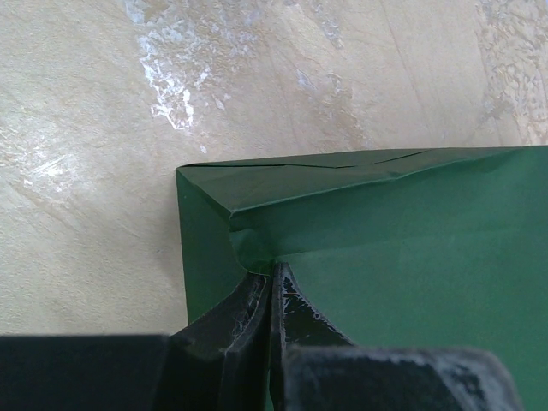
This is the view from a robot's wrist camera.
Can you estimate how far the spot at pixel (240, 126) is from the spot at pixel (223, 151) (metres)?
0.016m
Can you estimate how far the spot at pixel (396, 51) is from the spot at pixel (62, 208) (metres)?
0.213m
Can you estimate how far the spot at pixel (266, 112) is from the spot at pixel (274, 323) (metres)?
0.138m
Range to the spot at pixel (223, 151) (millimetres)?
190mm
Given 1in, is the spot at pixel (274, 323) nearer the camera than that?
no
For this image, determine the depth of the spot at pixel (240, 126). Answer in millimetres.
194mm
